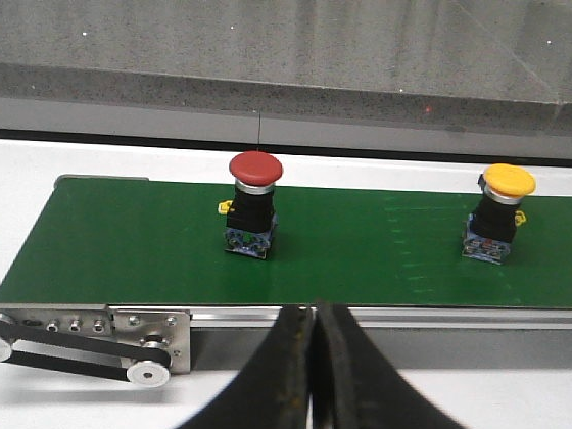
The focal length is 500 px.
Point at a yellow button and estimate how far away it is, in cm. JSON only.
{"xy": [507, 179], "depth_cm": 37.3}
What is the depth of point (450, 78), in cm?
65.2
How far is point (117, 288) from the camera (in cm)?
34.9
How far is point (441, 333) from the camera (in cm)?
43.6
